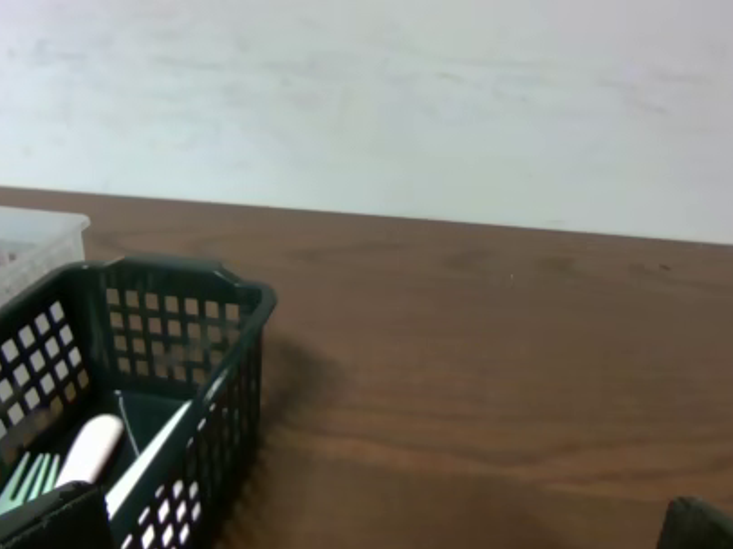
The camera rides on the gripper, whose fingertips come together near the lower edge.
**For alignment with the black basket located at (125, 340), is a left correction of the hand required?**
yes

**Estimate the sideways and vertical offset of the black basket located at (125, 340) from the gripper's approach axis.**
Move the gripper 15.2 centimeters left and 8.2 centimeters down.

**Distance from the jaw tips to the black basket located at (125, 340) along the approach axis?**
Around 23.8 centimeters forward.

